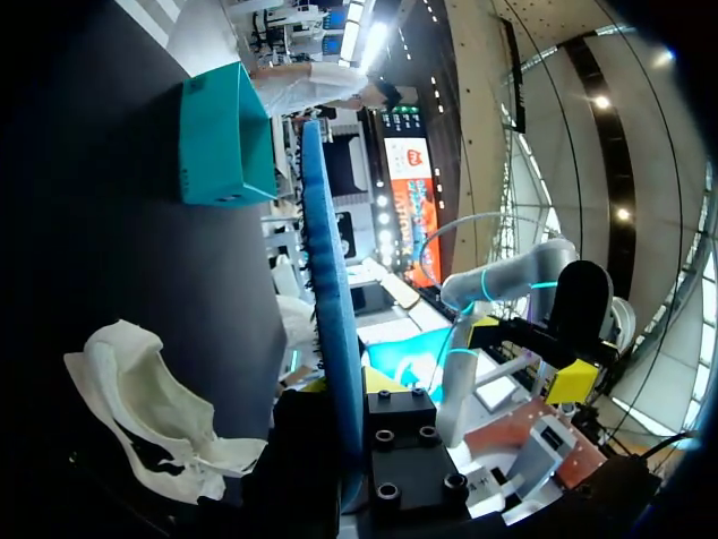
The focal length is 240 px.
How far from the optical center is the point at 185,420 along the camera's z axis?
17.5 cm

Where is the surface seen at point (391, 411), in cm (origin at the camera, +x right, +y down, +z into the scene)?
(1.0, 4.3, 6.2)

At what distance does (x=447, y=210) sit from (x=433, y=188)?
32.21 inches

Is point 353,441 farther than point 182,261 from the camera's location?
No

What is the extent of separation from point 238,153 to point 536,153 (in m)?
5.942

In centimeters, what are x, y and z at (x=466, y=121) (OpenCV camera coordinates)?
(264.3, -366.5, 467.4)

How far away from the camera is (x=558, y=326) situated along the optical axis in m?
0.174

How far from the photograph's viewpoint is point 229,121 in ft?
1.109

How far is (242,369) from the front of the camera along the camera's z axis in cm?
53.3

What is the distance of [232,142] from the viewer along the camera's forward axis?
0.350 m

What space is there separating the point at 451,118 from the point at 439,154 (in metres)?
1.215

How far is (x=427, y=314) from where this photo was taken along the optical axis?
5474 millimetres

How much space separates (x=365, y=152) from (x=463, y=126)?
9.883 ft

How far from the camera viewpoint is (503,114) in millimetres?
4008

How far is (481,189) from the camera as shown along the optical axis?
5122 mm

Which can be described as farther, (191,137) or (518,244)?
(518,244)

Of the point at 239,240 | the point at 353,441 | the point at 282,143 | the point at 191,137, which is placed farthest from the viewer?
the point at 282,143

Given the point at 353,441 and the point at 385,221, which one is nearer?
the point at 353,441

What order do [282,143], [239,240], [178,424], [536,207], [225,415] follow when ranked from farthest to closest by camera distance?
[536,207]
[282,143]
[239,240]
[225,415]
[178,424]

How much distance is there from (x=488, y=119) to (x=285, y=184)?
5.084 m

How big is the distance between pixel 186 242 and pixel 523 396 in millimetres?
3608

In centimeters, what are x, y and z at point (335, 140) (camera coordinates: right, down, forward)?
(-69.0, -388.3, 648.1)

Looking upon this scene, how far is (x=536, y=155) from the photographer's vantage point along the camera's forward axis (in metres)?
3.844
